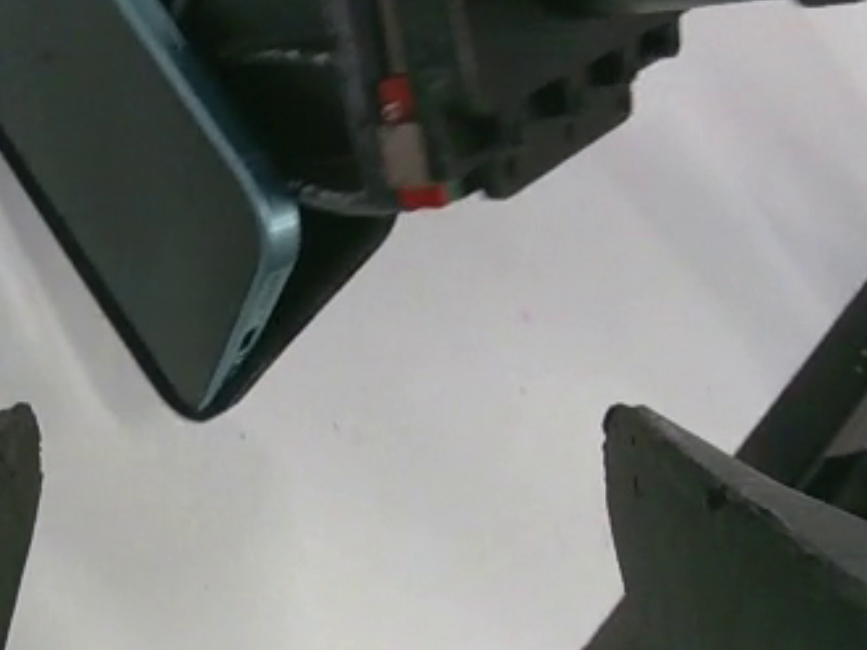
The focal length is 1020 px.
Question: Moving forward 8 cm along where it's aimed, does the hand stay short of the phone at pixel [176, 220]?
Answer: no

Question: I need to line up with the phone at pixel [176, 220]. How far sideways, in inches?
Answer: left by 1

